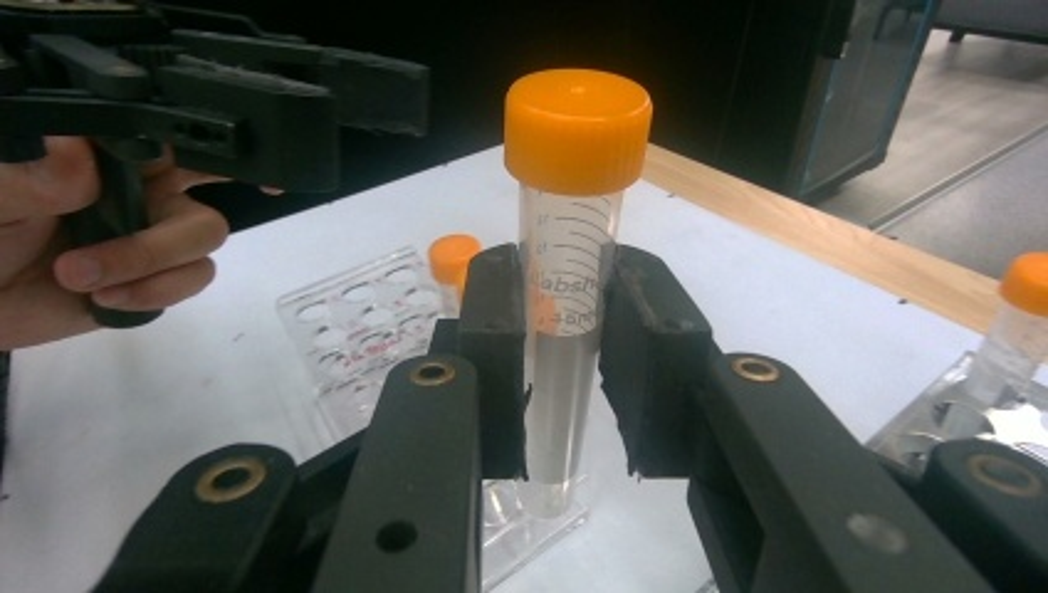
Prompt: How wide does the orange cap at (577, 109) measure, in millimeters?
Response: It measures about 18 millimeters.

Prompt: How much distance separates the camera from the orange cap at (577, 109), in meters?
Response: It's 0.066 meters away.

